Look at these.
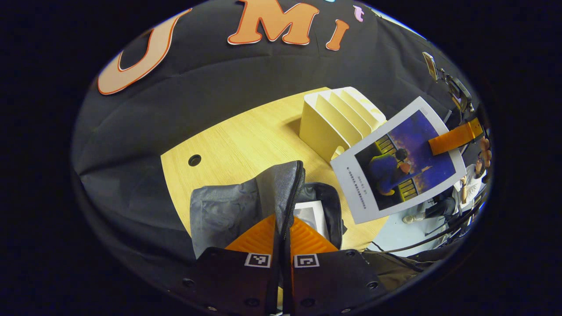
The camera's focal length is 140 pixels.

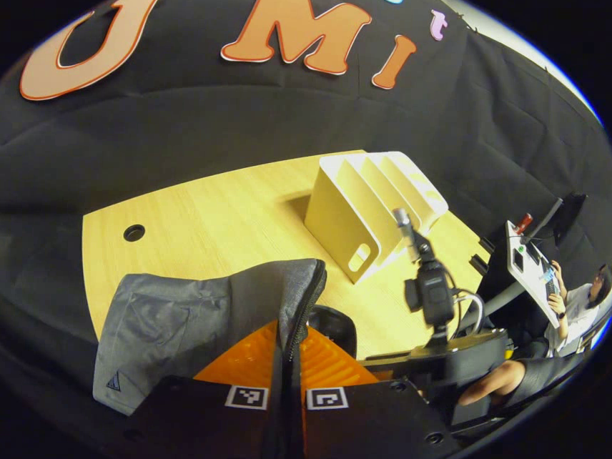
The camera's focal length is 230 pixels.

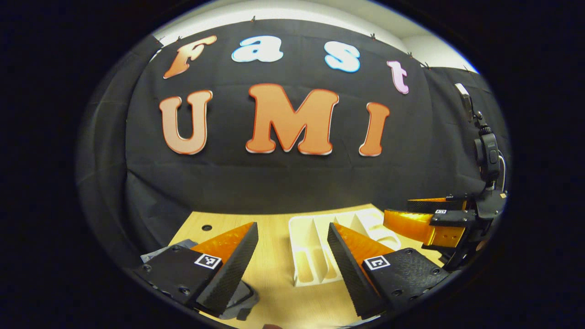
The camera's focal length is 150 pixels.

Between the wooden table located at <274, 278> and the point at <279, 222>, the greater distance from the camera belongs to the point at <279, 222>.
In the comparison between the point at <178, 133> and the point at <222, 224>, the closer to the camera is the point at <178, 133>.
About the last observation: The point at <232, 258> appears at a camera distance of 0.08 m.
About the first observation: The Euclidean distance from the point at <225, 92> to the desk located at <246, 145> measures 0.25 m.
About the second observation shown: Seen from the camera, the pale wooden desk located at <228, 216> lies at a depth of 0.53 m.
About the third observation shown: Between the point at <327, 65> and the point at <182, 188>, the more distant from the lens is the point at <182, 188>.
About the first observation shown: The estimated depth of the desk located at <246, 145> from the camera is 0.51 m.
